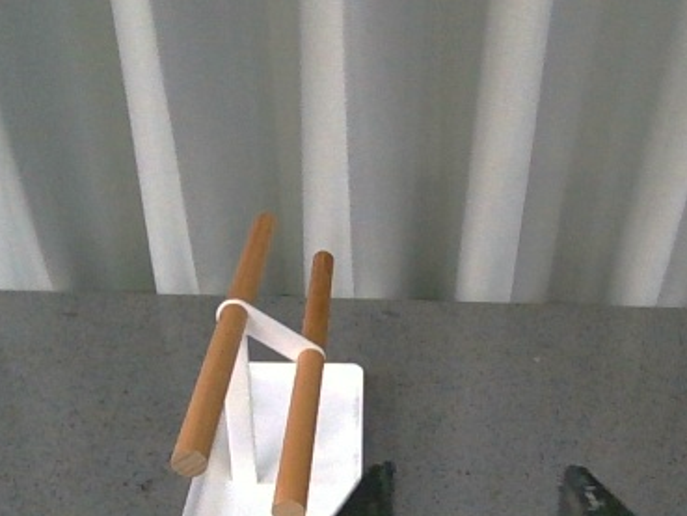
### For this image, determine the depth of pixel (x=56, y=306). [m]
0.700 metres

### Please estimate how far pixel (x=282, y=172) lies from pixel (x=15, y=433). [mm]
311 millimetres

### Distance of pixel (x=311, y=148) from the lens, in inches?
25.6 inches

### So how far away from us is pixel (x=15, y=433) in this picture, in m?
0.533 metres

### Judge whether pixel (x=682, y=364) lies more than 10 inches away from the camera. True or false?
true

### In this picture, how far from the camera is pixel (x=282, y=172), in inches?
27.2 inches

